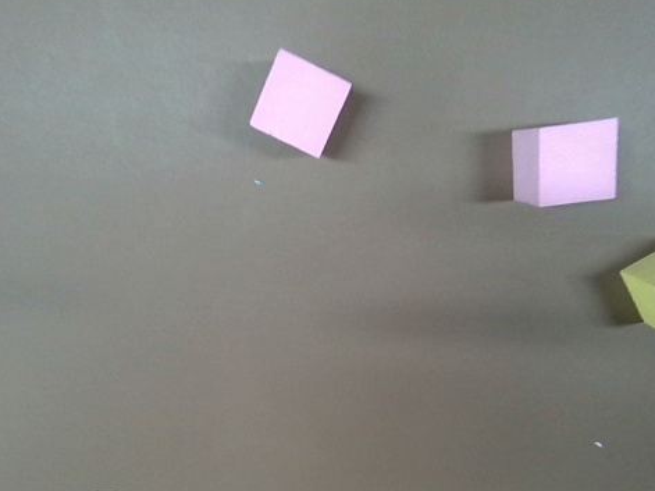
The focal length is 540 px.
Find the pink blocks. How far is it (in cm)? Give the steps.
Pixel: (301, 103)
Edge pixels: (282, 140), (317, 66)
Span in pixels = √((317 − 282)² + (140 − 66)²) = 82 px
Real span ≈ 5.9 cm
Depth = focal length × real span / span in pixels = 540 × 5.9 / 82 = 38.9 cm
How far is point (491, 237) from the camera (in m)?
0.495
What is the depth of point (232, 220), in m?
0.498
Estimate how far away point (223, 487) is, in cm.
59.0
